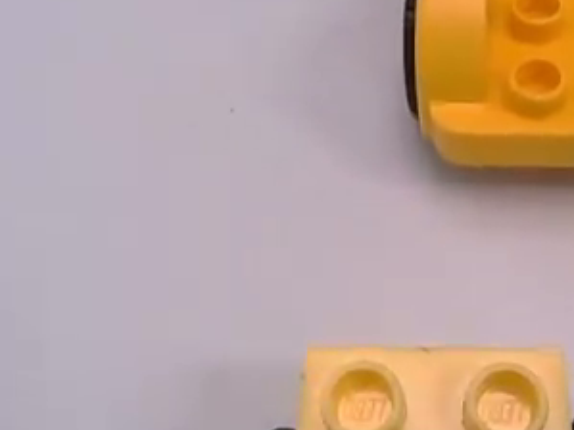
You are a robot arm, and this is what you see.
Measure how much further back the spot at pixel (283, 2) is relative to the spot at pixel (450, 363). I need it in centimetres. 7.9 cm.
Measure how much further back the spot at pixel (150, 258) is relative to the spot at pixel (436, 20). I need it in centimetres. 2.5 cm.
At what distance from the camera does the spot at pixel (177, 231) appear, in centimetres? 14.4 cm.
I'd like the distance from the camera to the spot at pixel (350, 262). I need it in centimetres. 13.1 cm.
depth of the spot at pixel (20, 248)
I need it in centimetres. 15.1 cm.
Distance, the spot at pixel (177, 231) to the spot at pixel (350, 262), in centimetres? 3.3 cm.
Length of the straight line joining the spot at pixel (283, 2) and the spot at pixel (436, 20), in centimetres? 5.9 cm.
So how far is the spot at pixel (150, 258) from the spot at pixel (20, 248), in centimetres? 2.6 cm.
